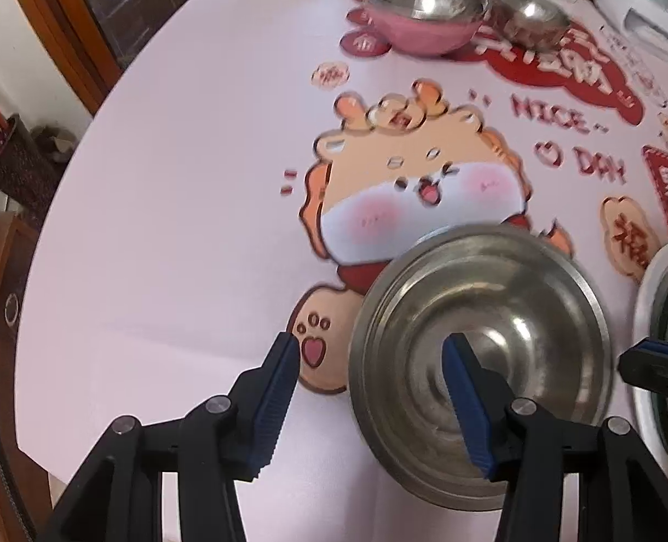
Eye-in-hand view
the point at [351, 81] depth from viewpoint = 0.28 metres
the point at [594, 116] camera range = 0.26 metres
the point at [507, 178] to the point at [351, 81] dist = 0.17 metres
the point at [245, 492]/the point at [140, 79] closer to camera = The point at [245, 492]
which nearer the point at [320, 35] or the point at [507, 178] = The point at [507, 178]
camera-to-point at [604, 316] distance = 0.14 metres
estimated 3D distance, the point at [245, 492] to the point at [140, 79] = 0.43 metres
